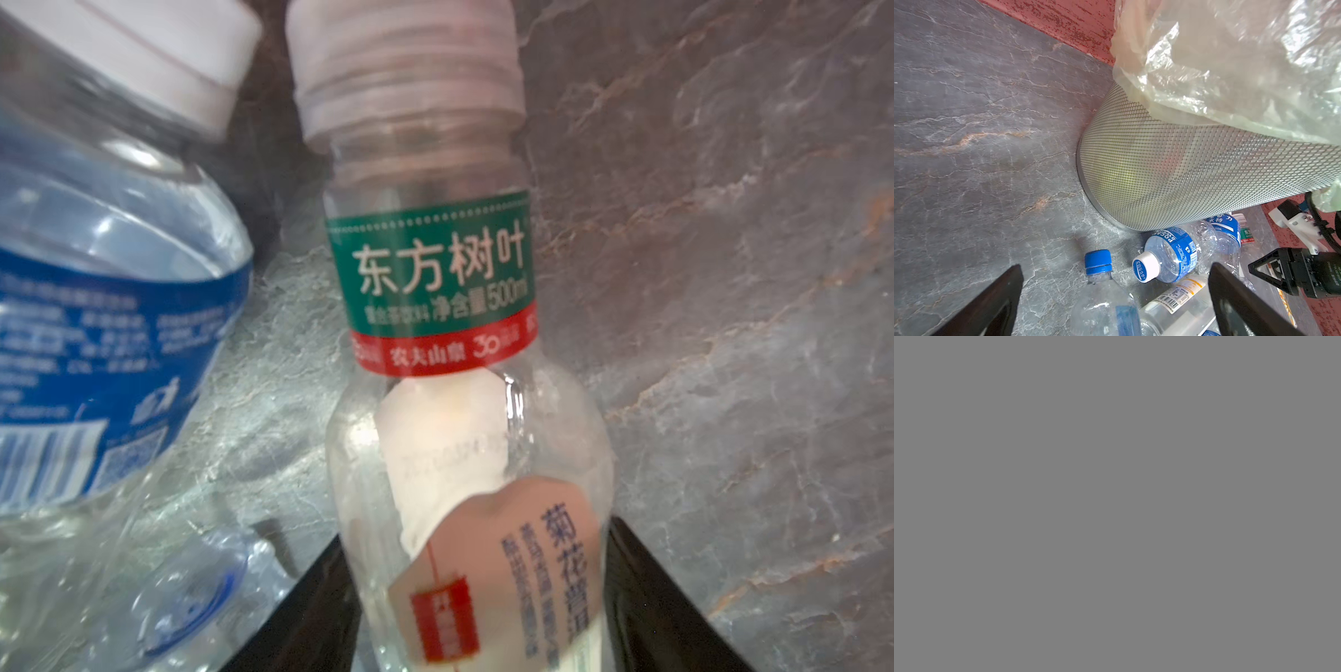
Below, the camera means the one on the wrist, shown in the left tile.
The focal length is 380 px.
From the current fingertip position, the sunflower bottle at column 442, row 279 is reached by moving 0.2 in to the left, 2.6 in up and 0.0 in back.
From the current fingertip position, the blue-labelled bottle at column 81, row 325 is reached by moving 2.3 in to the left, 2.5 in up and 0.5 in back.
